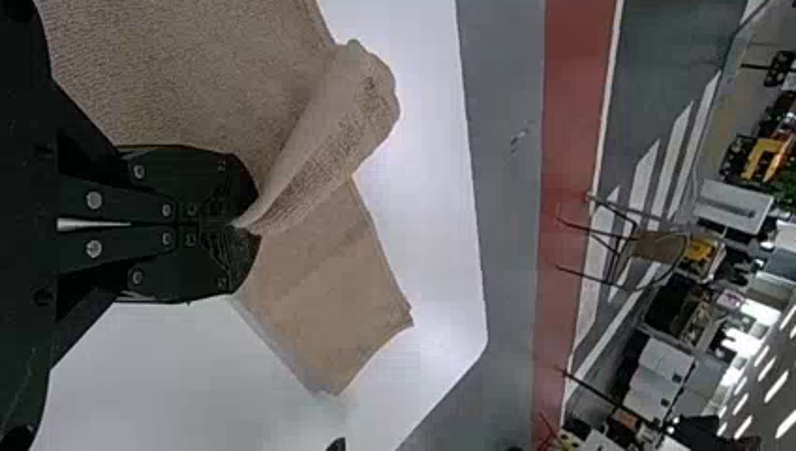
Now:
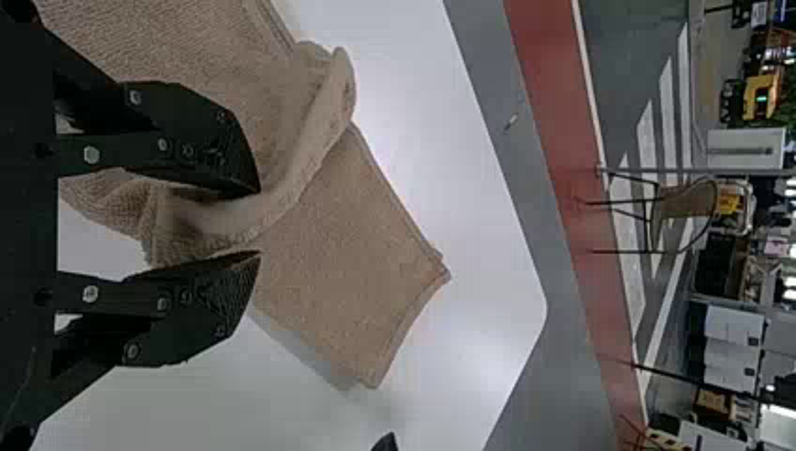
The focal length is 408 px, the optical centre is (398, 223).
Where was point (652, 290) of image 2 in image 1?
[604, 312]
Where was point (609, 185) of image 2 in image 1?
[593, 212]
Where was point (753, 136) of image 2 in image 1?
[743, 196]
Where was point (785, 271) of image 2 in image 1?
[731, 322]
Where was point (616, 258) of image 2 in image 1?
[579, 277]
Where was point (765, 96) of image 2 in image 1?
[768, 161]
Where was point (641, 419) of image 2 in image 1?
[556, 421]
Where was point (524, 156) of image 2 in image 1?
[522, 171]
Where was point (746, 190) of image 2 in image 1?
[719, 243]
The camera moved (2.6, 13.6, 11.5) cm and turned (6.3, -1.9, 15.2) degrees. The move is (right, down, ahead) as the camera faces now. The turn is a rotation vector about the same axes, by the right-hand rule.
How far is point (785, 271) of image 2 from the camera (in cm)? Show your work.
In image 1: (731, 322)
Lens distortion: small
Without the rotation = (731, 322) rotated by (-6.3, 1.9, -15.2) degrees = (783, 275)
Shift in y = 275 - 271 = 4 px, too small to triangulate
Estimated depth ~ 703.8 cm
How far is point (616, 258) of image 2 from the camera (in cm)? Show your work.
In image 1: (579, 277)
Lens distortion: small
Without the rotation = (579, 277) rotated by (-6.3, 1.9, -15.2) degrees = (612, 271)
Shift in y = 271 - 258 = 13 px
Pixels from centre = 271 - 223 = 48 px
Depth = (focal length * move down - pixels from centre * move ahead) / shift = (408 * 13.6 - 48 * 11.5) / 13 = (5548.8 - 552) / 13 = 4996.8 / 13 = 384.4 cm
